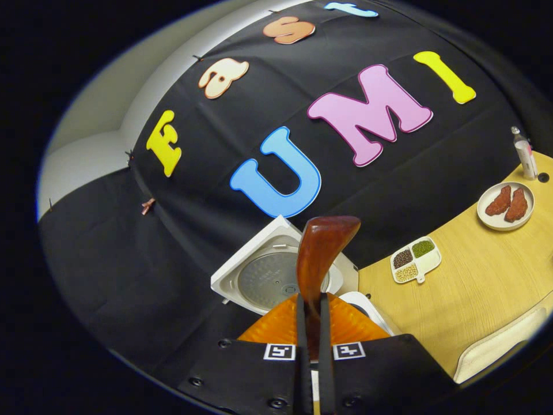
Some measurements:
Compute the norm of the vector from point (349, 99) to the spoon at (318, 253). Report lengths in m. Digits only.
0.609
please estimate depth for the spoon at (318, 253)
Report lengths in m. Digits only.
0.099
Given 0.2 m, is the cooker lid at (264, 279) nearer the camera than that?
nope
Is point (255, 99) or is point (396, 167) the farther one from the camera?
point (255, 99)
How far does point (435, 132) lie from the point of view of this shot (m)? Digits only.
0.391
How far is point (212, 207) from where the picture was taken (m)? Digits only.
0.792
